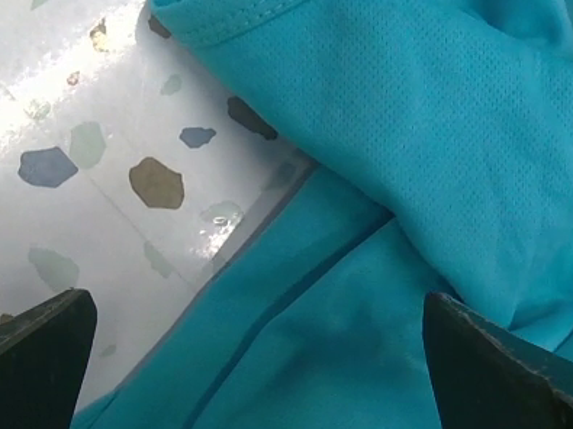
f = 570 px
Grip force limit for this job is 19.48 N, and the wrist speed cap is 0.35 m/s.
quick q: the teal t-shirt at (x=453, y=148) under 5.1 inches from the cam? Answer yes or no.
No.

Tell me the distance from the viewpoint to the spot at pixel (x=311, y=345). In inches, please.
I'd say 6.7 inches.

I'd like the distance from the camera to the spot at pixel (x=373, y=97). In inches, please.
Looks like 6.2 inches.

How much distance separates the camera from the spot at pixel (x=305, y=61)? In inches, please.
Its depth is about 6.2 inches.

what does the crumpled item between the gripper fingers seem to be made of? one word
Fabric

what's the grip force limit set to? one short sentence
The grip force limit is 19.48 N.

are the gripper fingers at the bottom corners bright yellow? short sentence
No, the gripper fingers are black.

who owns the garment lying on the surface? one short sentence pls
The photo doesn't show who owns it, so I can't tell.

